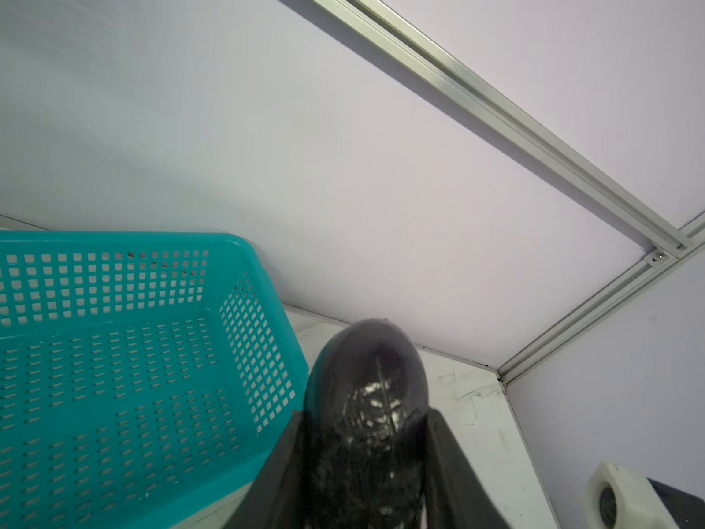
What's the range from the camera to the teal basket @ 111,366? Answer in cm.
33.8

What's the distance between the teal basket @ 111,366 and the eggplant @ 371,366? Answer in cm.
38.1

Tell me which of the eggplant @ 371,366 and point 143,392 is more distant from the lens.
point 143,392

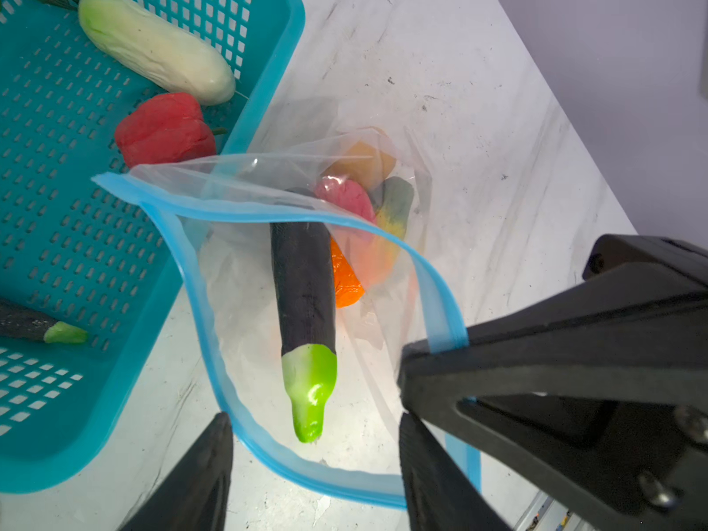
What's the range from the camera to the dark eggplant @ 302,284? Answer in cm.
16.8

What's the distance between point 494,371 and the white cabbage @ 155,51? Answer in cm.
32.2

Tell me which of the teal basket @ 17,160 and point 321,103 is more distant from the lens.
point 321,103

